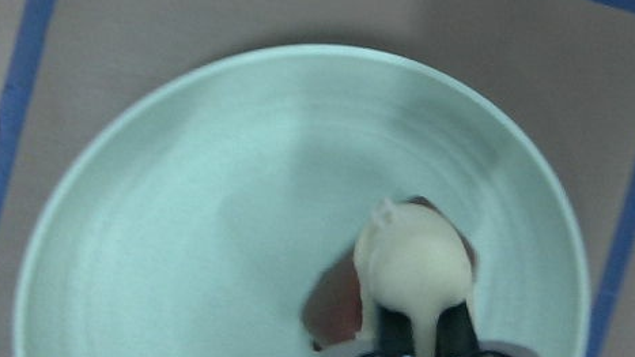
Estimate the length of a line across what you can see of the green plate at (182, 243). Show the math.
True span ≈ 18.3 cm
Edge pixels: (30, 244), (568, 205)
Span in the image = √((568 - 30)² + (244 - 205)²) = 539 px
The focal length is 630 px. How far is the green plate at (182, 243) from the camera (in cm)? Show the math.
Depth = focal length × true span / span in the image = 630 × 18.3 / 539 = 21.4 cm
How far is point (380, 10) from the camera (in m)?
0.239
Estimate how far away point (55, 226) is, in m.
0.207
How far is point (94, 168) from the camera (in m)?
0.208
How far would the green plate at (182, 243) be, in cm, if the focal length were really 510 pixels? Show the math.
Depth = focal length × true span / span in the image = 510 × 18.3 / 539 = 17.3 cm
